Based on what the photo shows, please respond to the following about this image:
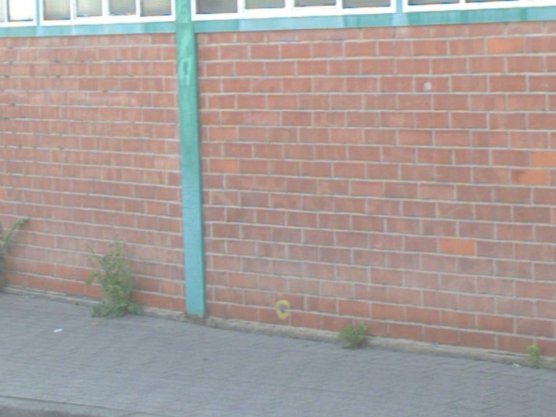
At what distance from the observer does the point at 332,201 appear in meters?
12.2

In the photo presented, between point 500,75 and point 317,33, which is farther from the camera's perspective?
point 317,33

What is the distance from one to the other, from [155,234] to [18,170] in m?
1.72

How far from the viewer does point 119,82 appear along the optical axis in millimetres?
13789

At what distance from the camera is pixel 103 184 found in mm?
14008

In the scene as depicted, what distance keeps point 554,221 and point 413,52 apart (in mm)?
1181

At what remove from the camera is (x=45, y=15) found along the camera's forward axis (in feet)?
53.0

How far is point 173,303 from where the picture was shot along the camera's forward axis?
43.9 feet

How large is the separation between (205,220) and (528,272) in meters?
2.40

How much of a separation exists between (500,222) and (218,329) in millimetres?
2251

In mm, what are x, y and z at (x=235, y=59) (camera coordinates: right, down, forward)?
(-218, -754, 12701)

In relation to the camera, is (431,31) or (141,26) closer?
(431,31)

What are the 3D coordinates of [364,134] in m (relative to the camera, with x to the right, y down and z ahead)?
(0.42, -0.35, 11.92)

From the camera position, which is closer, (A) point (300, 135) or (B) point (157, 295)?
(A) point (300, 135)

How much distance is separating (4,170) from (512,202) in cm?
478

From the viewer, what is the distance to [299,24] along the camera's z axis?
12.2 meters

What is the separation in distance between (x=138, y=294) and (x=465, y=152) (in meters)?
2.78

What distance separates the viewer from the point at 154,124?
1347cm

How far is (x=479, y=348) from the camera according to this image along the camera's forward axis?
1140 cm

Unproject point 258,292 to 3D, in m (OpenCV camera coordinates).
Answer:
(-0.10, 0.42, 12.71)

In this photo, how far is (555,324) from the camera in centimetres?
1104

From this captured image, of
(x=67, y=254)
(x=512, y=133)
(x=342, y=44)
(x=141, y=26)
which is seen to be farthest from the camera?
(x=67, y=254)

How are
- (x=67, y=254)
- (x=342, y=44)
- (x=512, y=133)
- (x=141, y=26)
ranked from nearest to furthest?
(x=512, y=133)
(x=342, y=44)
(x=141, y=26)
(x=67, y=254)
